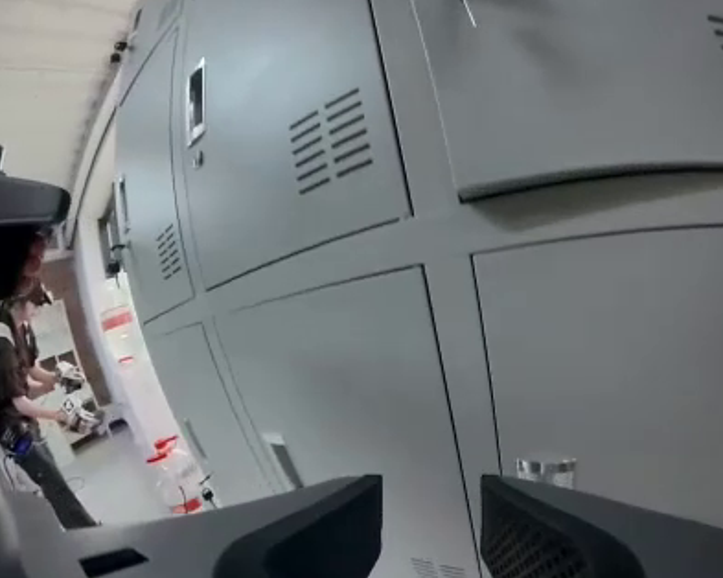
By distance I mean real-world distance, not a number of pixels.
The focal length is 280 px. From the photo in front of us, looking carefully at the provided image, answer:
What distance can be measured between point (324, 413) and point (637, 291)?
0.864 ft

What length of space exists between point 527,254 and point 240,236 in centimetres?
24.8

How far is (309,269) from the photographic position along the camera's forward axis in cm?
22.7

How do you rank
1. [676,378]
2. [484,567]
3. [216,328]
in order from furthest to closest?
[216,328] → [484,567] → [676,378]

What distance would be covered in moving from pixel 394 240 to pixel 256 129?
17.3 cm

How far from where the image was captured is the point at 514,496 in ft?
0.20

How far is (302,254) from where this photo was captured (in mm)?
229

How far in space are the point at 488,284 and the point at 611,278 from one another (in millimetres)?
71

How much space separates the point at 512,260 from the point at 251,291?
0.23 m

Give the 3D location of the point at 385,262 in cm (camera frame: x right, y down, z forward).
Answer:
(1.6, -1.8, 18.9)

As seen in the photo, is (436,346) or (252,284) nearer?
(436,346)

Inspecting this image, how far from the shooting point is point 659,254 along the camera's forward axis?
0.312ft

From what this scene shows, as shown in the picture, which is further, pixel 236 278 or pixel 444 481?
pixel 236 278

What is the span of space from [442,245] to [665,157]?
0.13 m

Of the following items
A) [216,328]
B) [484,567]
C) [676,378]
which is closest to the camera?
[676,378]

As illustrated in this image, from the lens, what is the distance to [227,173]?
0.897 feet

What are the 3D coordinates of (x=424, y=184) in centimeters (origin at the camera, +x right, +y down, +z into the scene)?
(3.6, -6.5, 16.7)

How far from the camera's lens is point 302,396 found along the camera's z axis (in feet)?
0.86

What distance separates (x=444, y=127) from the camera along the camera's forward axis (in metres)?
0.14

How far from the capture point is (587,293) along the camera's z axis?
0.12m

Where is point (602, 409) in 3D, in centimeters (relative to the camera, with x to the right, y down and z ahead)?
(14.5, 7.0, 11.7)

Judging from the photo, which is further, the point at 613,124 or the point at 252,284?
the point at 252,284

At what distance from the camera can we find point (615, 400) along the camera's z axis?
11.2 cm
